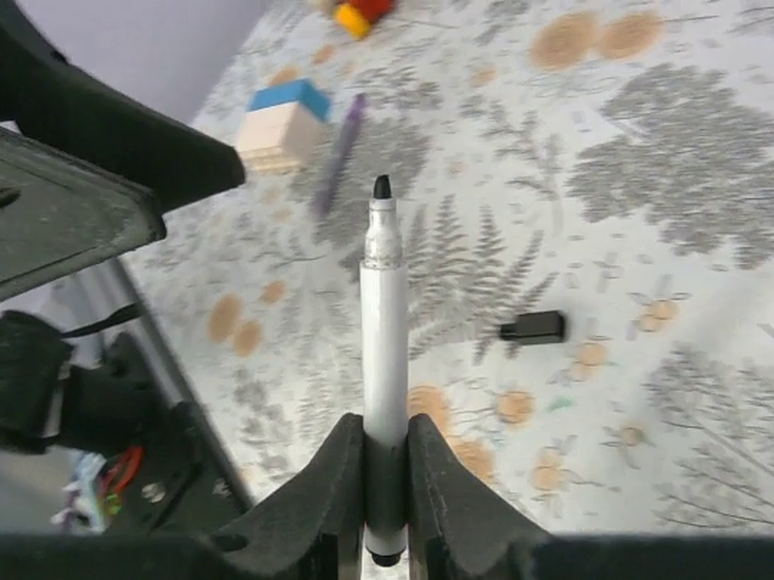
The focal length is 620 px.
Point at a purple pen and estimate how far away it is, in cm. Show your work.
Pixel: (326, 190)
Endpoints: (315, 218), (362, 93)
Span in the image = √((362 − 315)² + (218 − 93)²) = 134 px
Actual span ≈ 10.2 cm
Depth = focal length × actual span / span in the image = 620 × 10.2 / 134 = 47.2 cm
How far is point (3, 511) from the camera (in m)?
0.608
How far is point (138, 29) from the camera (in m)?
0.625
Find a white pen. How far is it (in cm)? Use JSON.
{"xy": [385, 300], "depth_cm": 11.5}
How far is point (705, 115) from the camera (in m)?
0.291
